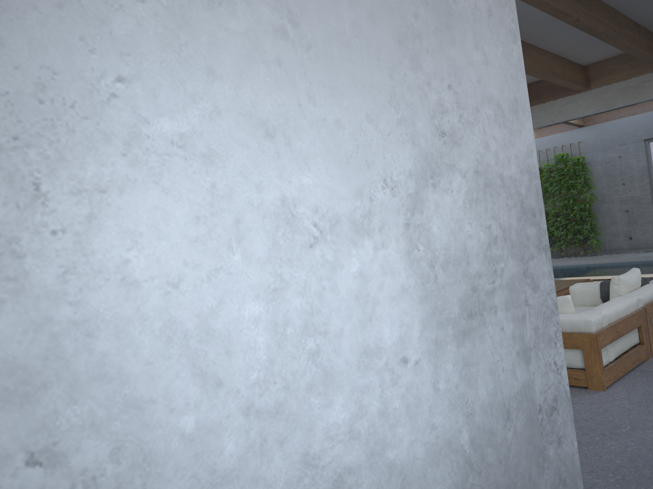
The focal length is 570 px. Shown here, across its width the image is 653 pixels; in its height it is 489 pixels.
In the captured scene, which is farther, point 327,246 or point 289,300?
point 327,246

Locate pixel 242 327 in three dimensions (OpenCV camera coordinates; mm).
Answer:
(-153, 151, 1024)

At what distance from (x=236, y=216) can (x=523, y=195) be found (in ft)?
3.46

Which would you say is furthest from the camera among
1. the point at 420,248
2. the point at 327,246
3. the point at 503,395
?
the point at 503,395

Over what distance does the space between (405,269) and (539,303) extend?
0.64 meters

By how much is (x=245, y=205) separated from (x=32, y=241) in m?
0.37

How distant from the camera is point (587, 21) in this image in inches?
251

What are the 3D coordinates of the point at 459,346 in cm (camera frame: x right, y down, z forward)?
(34, 26, 146)

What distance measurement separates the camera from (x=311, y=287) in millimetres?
1142

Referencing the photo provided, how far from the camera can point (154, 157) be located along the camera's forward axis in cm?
94

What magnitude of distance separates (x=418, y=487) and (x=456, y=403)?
9.1 inches

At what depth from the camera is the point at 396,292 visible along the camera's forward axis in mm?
1313

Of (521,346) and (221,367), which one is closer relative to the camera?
(221,367)

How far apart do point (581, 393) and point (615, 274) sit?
7206mm

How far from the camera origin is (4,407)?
0.76m

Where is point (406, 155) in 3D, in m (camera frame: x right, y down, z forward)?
(0.20, -0.22, 1.38)

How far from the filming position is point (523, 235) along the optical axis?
1723mm

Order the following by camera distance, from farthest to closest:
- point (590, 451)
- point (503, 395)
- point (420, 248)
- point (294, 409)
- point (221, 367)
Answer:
point (590, 451), point (503, 395), point (420, 248), point (294, 409), point (221, 367)

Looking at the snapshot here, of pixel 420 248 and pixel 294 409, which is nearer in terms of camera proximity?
pixel 294 409

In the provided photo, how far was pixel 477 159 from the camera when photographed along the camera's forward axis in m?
1.59

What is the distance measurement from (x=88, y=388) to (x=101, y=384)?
0.02 metres

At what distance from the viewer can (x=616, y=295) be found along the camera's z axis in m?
5.04

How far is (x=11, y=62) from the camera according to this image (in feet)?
2.64
